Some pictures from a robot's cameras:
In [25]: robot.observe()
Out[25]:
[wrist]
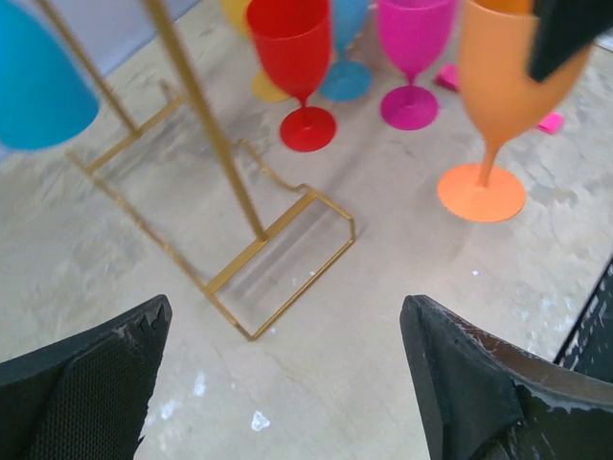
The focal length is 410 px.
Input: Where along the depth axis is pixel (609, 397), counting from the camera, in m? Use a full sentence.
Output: Relative to the camera, pixel (609, 397) sits at a depth of 0.06 metres.
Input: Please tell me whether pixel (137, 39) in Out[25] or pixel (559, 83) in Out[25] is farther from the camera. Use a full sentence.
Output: When pixel (137, 39) in Out[25] and pixel (559, 83) in Out[25] are compared by camera distance, the farther is pixel (137, 39) in Out[25].
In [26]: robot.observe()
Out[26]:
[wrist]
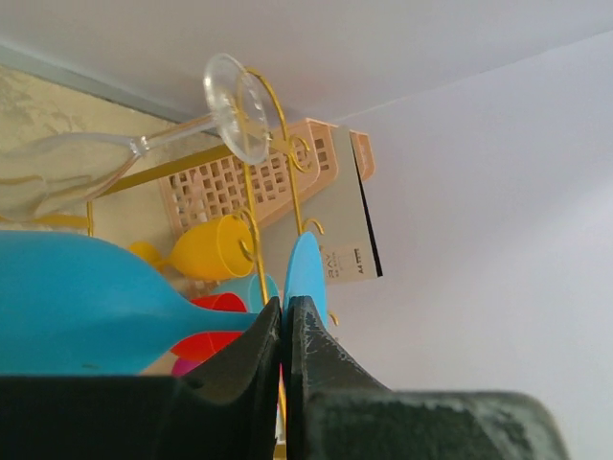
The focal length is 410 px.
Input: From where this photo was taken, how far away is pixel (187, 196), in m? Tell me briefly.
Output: Looking through the camera, pixel (187, 196) is about 0.66 metres away.
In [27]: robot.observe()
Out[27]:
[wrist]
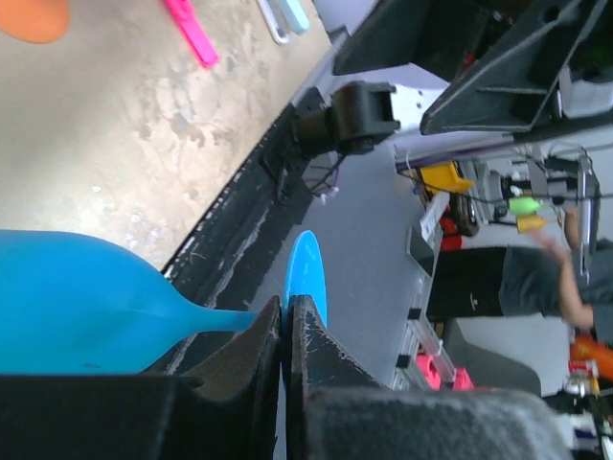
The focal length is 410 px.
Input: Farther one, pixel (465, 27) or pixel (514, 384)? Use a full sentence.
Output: Looking at pixel (465, 27) and pixel (514, 384), the one further back is pixel (514, 384).
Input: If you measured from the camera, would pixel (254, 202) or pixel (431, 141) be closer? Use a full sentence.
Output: Of pixel (254, 202) and pixel (431, 141), nearest the camera position is pixel (254, 202).
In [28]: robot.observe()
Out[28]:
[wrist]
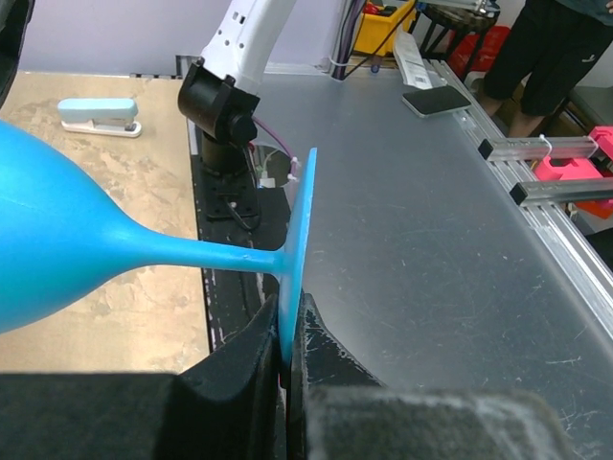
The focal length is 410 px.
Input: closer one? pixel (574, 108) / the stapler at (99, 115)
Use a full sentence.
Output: Comparing pixel (574, 108) with the stapler at (99, 115), the nearer to the camera is the stapler at (99, 115).
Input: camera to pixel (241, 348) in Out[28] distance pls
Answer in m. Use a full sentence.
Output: The estimated depth of pixel (241, 348) in Out[28] from the camera is 0.10 metres.
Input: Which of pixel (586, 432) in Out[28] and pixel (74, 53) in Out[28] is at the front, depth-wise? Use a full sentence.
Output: Between pixel (586, 432) in Out[28] and pixel (74, 53) in Out[28], the one that comes first in depth is pixel (586, 432) in Out[28].
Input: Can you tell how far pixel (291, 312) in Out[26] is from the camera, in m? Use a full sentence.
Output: From the lens, pixel (291, 312) in Out[26] is about 0.13 metres away.
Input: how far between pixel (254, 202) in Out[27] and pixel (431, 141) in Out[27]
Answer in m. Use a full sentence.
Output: The segment joining pixel (254, 202) in Out[27] and pixel (431, 141) in Out[27] has a length of 0.50 metres.
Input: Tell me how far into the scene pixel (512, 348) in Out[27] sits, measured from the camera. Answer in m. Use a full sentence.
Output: The range from the camera to pixel (512, 348) in Out[27] is 2.60 metres.
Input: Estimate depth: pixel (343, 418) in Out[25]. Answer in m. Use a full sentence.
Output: Judging by eye, pixel (343, 418) in Out[25] is 0.37 metres from the camera.
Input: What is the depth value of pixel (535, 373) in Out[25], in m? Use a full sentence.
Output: The z-distance from the camera to pixel (535, 373) in Out[25] is 0.08 metres.
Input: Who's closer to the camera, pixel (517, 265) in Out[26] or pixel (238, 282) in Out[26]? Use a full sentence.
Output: Looking at pixel (517, 265) in Out[26] and pixel (238, 282) in Out[26], what sits nearer the lens is pixel (238, 282) in Out[26].
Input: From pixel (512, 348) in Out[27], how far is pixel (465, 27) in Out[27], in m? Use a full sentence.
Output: Taking depth into account, pixel (512, 348) in Out[27] and pixel (465, 27) in Out[27] are 2.78 metres apart.
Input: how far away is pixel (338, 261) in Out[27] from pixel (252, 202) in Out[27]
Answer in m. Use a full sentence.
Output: Pixel (252, 202) in Out[27] and pixel (338, 261) in Out[27] are 0.21 metres apart.
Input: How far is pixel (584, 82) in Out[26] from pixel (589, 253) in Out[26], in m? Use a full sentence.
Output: The estimated distance from pixel (589, 253) in Out[26] to pixel (584, 82) in Out[26] is 0.33 metres.
